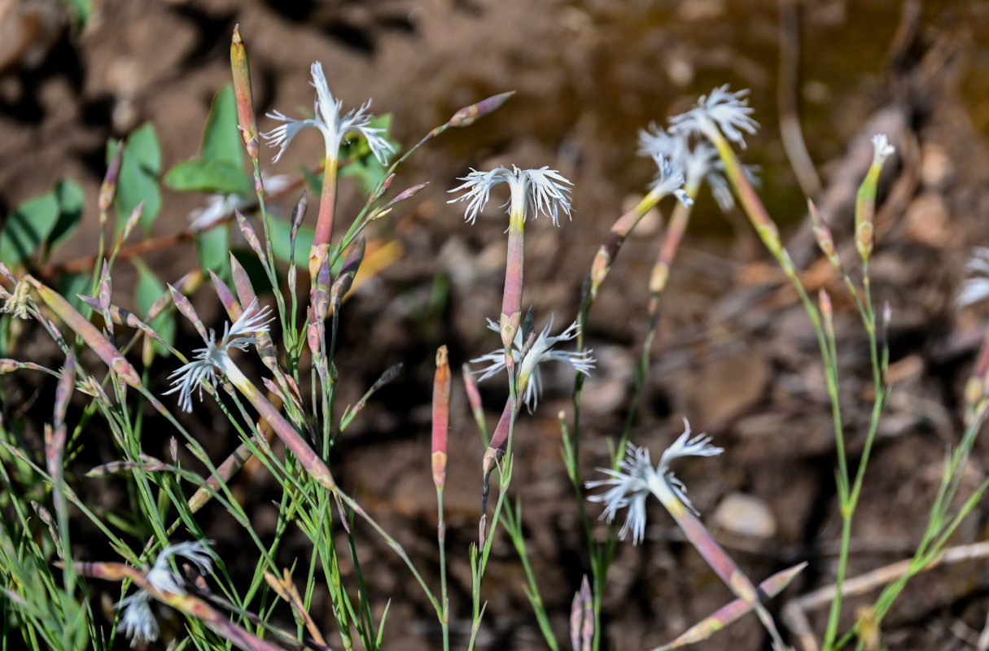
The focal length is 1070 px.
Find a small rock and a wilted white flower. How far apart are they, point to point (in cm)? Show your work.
Small rock: pixel (745, 517), depth ≈ 30.2 cm
Wilted white flower: pixel (648, 482), depth ≈ 18.0 cm
Difference in the image plane ≈ 5.2 cm
Depth difference = 30.2 - 18.0 = 12.2 cm
Total distance = √(difference in the image plane² + depth difference²) = √(5.2² + 12.2²) = 13.3 cm
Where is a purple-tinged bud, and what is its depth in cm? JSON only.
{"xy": [440, 417], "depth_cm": 18.0}
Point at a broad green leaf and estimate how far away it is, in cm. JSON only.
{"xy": [138, 176], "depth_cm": 24.9}
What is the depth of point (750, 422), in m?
0.320
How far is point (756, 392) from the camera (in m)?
0.325
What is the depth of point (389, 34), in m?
0.387
